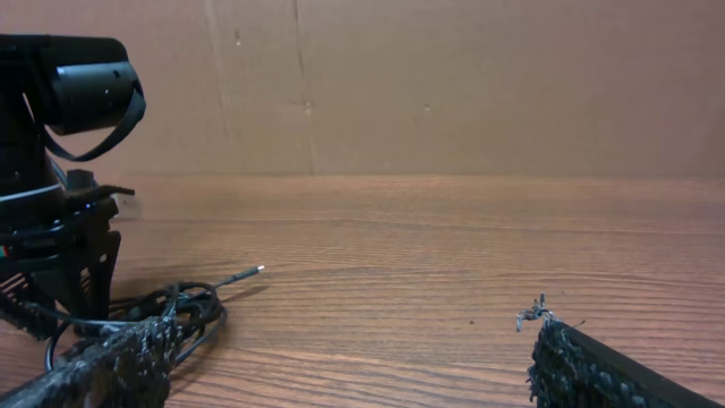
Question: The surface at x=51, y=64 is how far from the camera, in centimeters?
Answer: ~24.2 centimeters

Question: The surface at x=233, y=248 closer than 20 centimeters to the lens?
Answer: no

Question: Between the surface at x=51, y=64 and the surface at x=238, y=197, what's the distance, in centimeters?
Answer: ~34.9 centimeters

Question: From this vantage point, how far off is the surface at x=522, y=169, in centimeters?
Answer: ~58.8 centimeters

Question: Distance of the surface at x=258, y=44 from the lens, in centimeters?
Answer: ~56.4 centimeters

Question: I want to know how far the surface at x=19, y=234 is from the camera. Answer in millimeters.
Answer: ~234 millimeters

